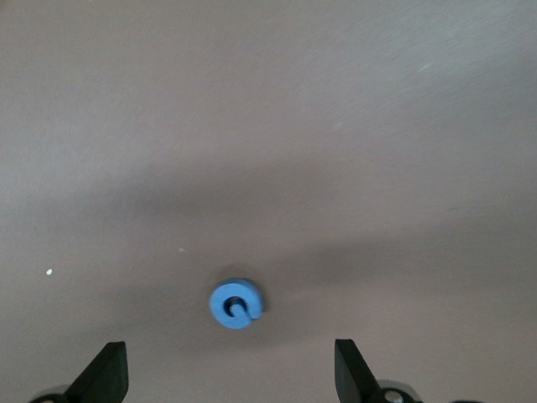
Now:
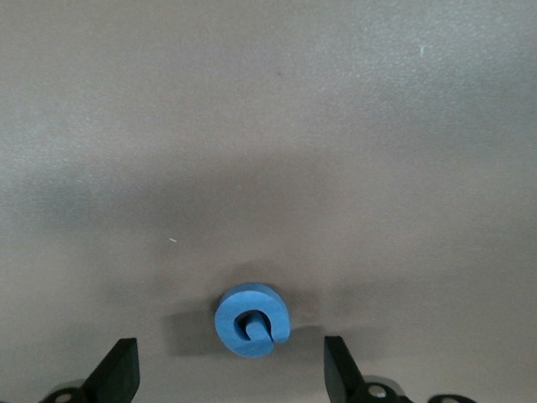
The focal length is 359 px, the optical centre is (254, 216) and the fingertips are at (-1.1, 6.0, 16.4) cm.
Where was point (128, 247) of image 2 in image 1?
[151, 250]
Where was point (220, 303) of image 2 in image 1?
[213, 291]
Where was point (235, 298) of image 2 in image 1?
[222, 288]
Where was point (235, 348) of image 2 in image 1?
[224, 322]
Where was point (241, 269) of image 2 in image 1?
[234, 264]
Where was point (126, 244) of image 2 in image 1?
[149, 249]
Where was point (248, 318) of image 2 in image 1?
[231, 302]
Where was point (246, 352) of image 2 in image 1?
[231, 324]
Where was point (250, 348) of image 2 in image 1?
[234, 321]
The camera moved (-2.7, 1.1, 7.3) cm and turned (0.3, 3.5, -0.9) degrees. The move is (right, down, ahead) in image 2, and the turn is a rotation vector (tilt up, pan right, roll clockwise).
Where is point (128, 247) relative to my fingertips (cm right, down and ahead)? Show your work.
In image 1: (151, 250)
Lens distortion: small
With the camera's turn undone = (151, 250) rotated by (-0.3, -3.5, 0.9) degrees = (126, 251)
Shift in y = 251 - 247 = 4 px, too small to triangulate
Depth ~ 15.7 cm
Right of the camera = (x - centre x) * depth / focal length = (128 - 254) * 15.7 / 359 = -5.5 cm
Down from the camera = (y - centre y) * depth / focal length = (247 - 216) * 15.7 / 359 = 1.4 cm
Offset = (right, down, depth) - fingertips = (-5.5, 1.4, 15.7) - (-1.1, 6.0, 16.4) = (-4.4, -4.6, -0.7) cm
Is that point where the fingertips would close? no
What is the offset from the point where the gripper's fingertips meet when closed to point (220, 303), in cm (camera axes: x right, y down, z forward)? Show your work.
In image 1: (213, 291)
Lens distortion: small
With the camera's turn undone = (213, 291) rotated by (-0.3, -3.5, 0.9) degrees = (189, 293)
Shift in x = 189 - 220 = -31 px
Pixels from centre = 189 - 254 = -65 px
Depth = (focal length * move right - pixels from centre * move ahead) / shift = (359 * (-2.7) - (-65) * 7.3) / (-31) = (-969.3 - (-474.5)) / (-31) = -494.8 / (-31) = 16.0 cm
Right of the camera = (x - centre x) * depth / focal length = (220 - 254) * 16.0 / 359 = -1.5 cm
Down from the camera = (y - centre y) * depth / focal length = (303 - 216) * 16.0 / 359 = 3.9 cm
Offset = (right, down, depth) - fingertips = (-1.5, 3.9, 16.0) - (-1.1, 6.0, 16.4) = (-0.4, -2.1, -0.4) cm
Is that point where the fingertips would close? no
